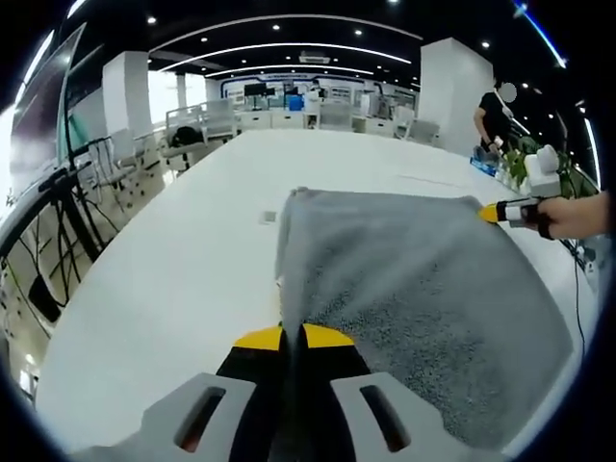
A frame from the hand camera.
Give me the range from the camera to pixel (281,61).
174.2 inches
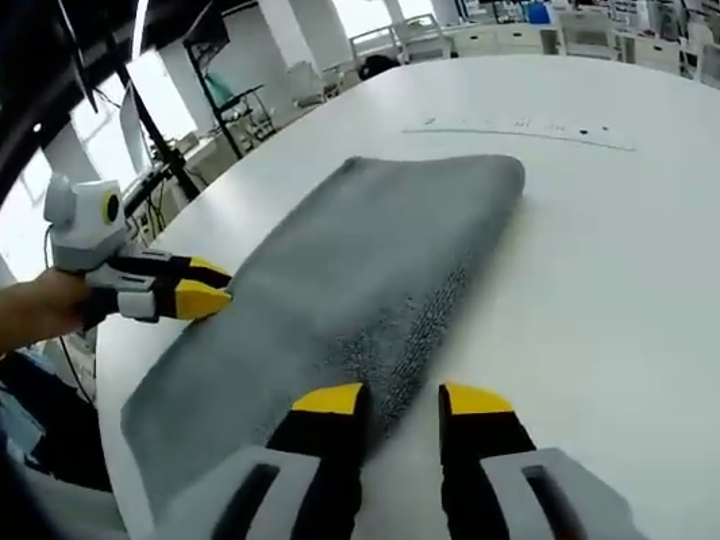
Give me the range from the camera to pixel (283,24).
117.0 inches
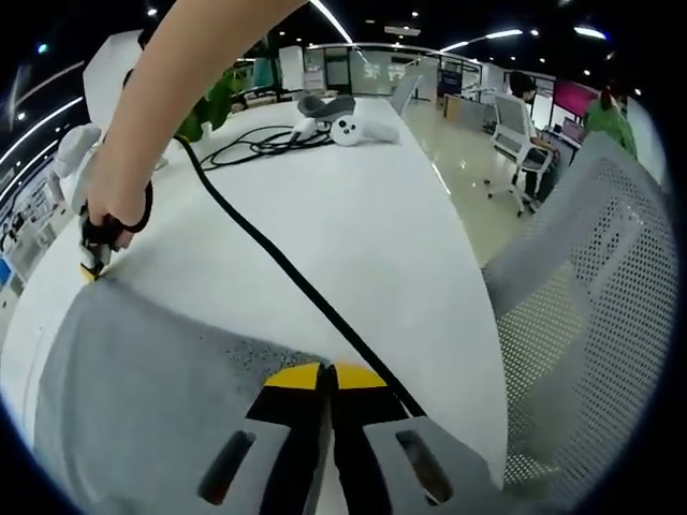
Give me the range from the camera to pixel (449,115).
163.5 inches
